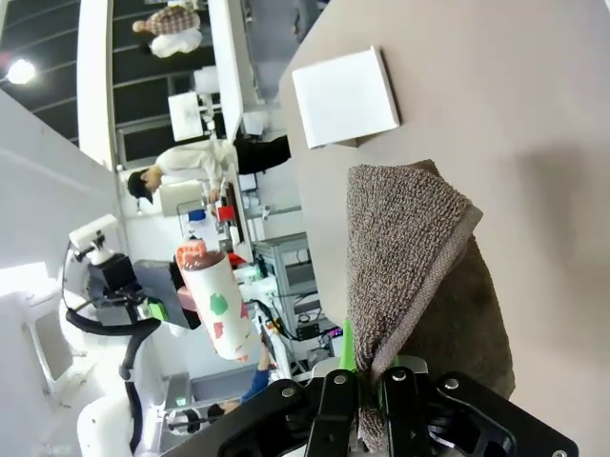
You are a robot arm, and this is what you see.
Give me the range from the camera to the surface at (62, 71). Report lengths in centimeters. about 405 cm
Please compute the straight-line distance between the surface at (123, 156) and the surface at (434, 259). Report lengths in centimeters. about 561 cm
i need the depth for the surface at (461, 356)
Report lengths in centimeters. about 13 cm
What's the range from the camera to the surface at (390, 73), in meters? about 0.38 m
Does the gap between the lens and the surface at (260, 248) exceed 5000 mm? no
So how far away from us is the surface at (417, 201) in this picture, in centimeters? about 12 cm
